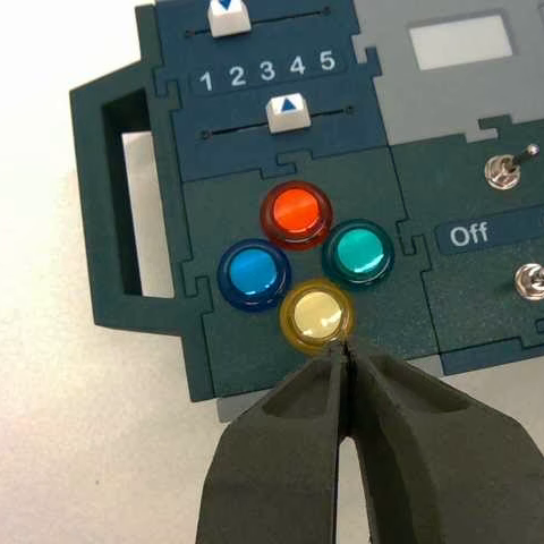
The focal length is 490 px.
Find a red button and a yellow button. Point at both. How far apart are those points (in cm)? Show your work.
Red button: pixel (297, 210), depth: about 21.7 cm
Yellow button: pixel (317, 306), depth: about 21.0 cm
Difference across the image: about 4.3 cm
Depth difference = 21.7 - 21.0 = 0.7 cm
Distance = sqrt(difference across the image^2 + depth difference^2) = sqrt(4.3^2 + 0.7^2) = 4.4 cm
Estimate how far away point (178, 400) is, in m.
0.291
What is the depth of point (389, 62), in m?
0.242
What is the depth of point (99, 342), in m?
0.297
